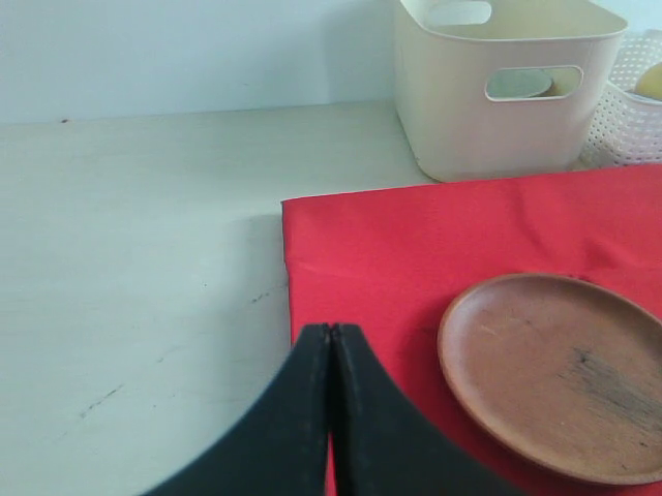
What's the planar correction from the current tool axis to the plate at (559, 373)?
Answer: 12.9 cm to the right / 11.0 cm down.
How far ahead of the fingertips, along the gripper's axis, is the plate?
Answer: 14.4 cm.
